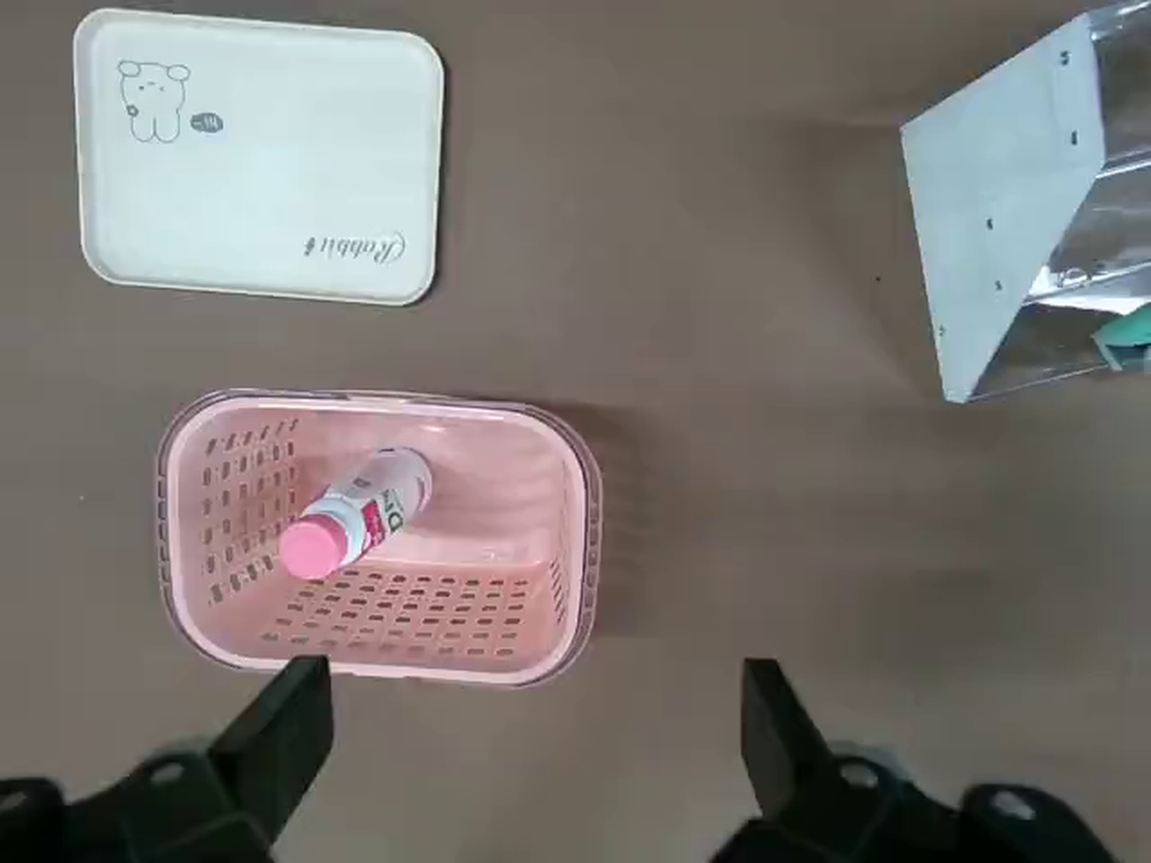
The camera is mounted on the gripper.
* **longest side of the pale pink perforated basket at column 477, row 594:** 299 millimetres
* **width across the pink cap at column 313, row 543:** 41 millimetres
* **object width the pale pink perforated basket at column 477, row 594:** 200 millimetres
* **dist the bottle at column 365, row 507 to the pale pink perforated basket at column 477, row 594:** 165 millimetres
